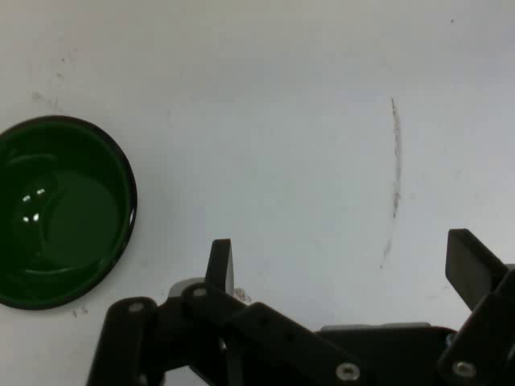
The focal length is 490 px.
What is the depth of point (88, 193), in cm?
39.1
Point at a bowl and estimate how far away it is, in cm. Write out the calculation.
Pixel: (60, 214)
Edges: (68, 117), (68, 302)
Size in pixels = 302 − 117 = 185 px
Real size ≈ 14.3 cm
Depth = focal length × real size ÷ size in pixels = 490 × 14.3 ÷ 185 = 37.9 cm
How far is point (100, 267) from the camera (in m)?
0.37
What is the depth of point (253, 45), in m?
0.42
